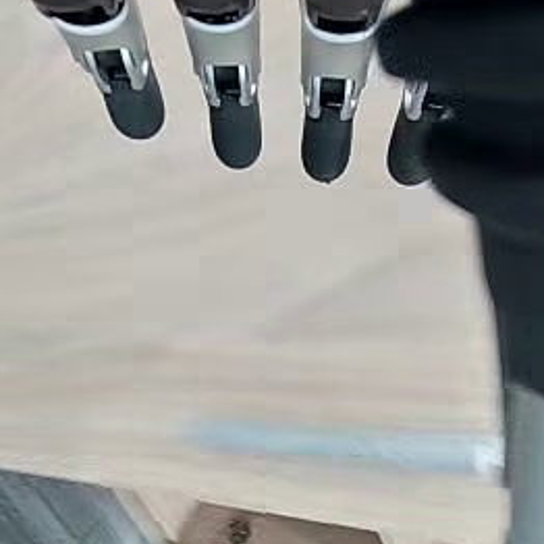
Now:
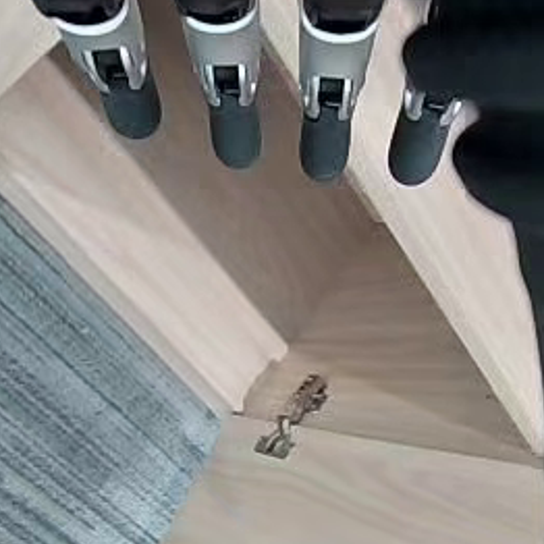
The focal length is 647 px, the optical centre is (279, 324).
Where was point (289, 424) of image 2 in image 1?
out of view
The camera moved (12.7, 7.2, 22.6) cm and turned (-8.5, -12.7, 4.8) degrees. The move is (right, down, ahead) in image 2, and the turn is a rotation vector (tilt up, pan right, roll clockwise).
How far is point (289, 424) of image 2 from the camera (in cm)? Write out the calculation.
In image 1: out of view, so can't triangulate
Estimated depth ~ 68.9 cm
